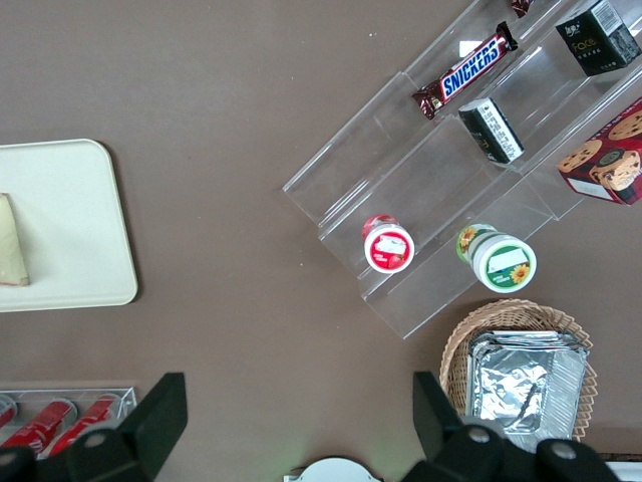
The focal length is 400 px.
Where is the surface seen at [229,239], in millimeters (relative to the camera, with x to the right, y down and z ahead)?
(-148, 2, 600)

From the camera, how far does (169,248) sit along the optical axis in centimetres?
60.7

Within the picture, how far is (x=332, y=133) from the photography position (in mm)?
555

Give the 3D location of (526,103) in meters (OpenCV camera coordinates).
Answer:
(0.270, -0.182, 0.543)

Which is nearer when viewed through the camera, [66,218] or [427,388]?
[427,388]

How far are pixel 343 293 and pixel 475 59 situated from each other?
36.3 centimetres

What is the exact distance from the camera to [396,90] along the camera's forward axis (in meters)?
0.538

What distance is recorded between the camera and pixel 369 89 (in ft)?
1.772

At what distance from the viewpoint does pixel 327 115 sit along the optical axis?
549 millimetres

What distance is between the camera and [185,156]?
1.864 ft

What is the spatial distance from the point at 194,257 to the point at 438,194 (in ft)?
1.243

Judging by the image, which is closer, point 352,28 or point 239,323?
point 352,28

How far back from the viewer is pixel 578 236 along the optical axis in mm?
590

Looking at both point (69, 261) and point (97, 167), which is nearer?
point (97, 167)

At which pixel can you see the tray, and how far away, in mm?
[70,222], 599 mm

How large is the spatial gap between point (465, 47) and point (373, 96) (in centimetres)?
13.1

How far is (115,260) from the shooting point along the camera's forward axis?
2.005 feet

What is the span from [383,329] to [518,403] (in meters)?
0.220
